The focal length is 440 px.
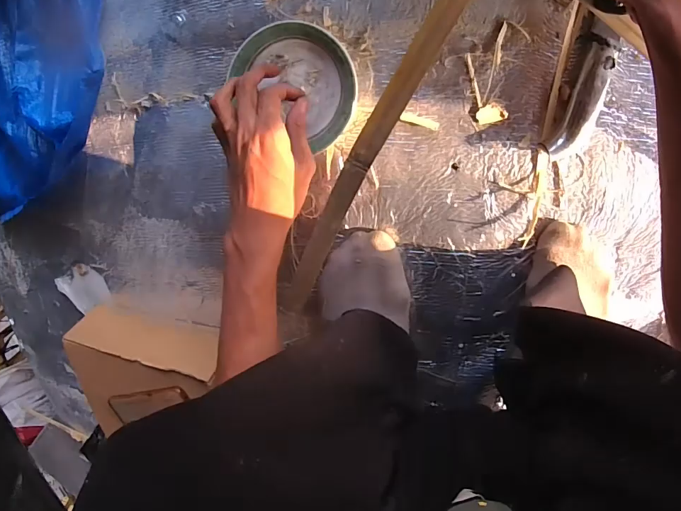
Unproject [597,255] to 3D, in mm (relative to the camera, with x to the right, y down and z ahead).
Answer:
(257, 3, 384)

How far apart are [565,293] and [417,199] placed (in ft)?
0.558

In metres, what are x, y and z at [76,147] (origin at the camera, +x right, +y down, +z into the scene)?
(-0.315, -0.118, 0.430)

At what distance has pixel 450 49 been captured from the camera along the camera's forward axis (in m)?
0.354

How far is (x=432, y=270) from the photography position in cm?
44.6

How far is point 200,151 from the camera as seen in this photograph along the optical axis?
459mm

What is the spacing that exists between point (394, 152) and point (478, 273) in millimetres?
151

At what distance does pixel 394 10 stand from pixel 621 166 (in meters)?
0.268

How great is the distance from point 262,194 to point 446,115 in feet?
0.599

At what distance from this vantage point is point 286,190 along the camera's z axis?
364 millimetres

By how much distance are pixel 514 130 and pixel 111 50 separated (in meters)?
0.463

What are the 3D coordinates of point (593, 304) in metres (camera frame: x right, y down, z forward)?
(0.258, 0.054, 0.393)

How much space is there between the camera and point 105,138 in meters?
0.487

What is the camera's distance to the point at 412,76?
0.302 m

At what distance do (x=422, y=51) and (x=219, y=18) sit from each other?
0.775ft

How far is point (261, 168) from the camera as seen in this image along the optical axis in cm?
35.3

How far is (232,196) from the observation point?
37.2 cm

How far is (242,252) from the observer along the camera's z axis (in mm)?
372
